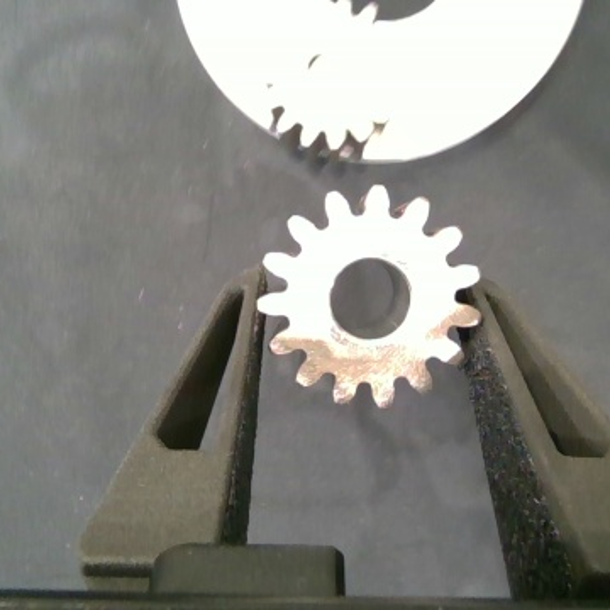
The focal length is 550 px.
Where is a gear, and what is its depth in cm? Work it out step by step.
Position in the image: (378, 236)
Edges: (295, 217), (427, 357)
Size in pixels = √((427 − 295)² + (357 − 217)²) = 192 px
Physical size ≈ 3.6 cm
Distance = focal length × physical size ÷ size in pixels = 550 × 3.6 ÷ 192 = 10.3 cm
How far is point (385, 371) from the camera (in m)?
0.103
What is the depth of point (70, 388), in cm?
19.6
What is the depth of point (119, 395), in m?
0.196
